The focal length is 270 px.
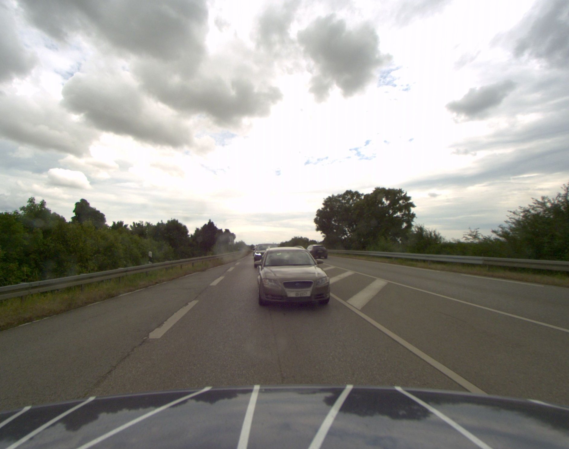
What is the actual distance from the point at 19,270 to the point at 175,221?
44.9 m

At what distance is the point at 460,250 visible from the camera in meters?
16.3

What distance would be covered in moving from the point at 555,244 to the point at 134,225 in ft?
227

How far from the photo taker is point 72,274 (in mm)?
17369

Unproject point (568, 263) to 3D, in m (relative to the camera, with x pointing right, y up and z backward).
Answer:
(10.04, -1.46, -10.81)

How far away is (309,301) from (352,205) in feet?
127

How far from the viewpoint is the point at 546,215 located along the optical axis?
500 inches

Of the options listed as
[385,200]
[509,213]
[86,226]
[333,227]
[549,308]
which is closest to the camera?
[549,308]

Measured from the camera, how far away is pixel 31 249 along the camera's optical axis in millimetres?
16671

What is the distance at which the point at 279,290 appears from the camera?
612 centimetres

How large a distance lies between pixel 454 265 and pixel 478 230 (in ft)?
8.13

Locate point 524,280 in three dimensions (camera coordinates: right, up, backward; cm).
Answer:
(837, -202, -1048)

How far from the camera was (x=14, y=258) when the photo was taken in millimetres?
14096

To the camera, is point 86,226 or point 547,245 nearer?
point 547,245

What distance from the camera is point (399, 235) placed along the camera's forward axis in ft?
109

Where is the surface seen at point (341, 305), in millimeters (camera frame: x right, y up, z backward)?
(1460, -2157, -7342)

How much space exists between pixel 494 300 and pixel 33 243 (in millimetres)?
23075

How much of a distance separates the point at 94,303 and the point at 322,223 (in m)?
38.6

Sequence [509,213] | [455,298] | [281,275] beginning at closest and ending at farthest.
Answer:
[281,275]
[455,298]
[509,213]

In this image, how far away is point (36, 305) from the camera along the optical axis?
673cm

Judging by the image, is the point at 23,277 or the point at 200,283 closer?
the point at 200,283

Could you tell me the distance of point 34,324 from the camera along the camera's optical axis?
5496 mm

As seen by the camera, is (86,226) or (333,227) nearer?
(86,226)
